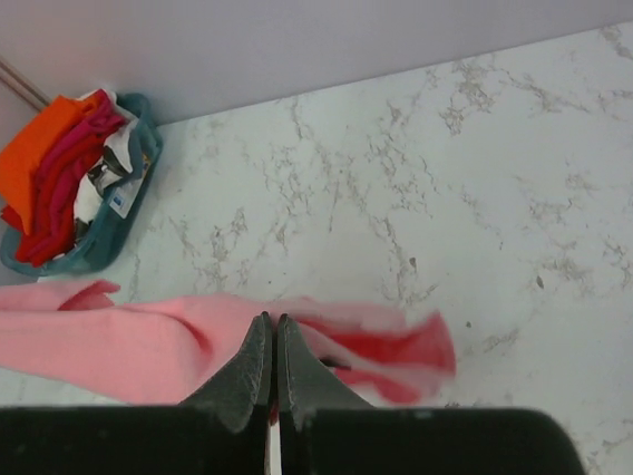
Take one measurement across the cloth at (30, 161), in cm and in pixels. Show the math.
Physical span ~ 21.4 cm
Edges: (8, 204), (65, 97)
Span in pixels = sqrt((65 - 8)**2 + (204 - 97)**2) = 121 px
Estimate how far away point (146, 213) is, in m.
0.759
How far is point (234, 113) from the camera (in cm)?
77.7
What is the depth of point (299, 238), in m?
0.586
